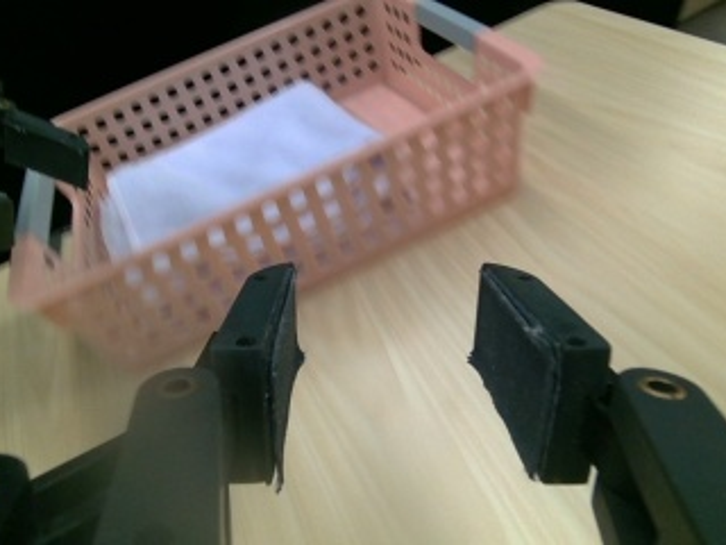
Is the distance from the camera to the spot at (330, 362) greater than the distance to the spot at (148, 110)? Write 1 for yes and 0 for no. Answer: 0
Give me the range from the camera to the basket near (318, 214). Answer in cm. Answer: 26.2 cm.
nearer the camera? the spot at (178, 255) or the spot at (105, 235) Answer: The spot at (178, 255) is closer to the camera.
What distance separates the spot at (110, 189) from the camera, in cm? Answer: Around 37.3 cm.
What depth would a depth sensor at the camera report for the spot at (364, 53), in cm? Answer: Looks like 40.9 cm.
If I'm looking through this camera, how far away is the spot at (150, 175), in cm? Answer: The depth is 36.8 cm.
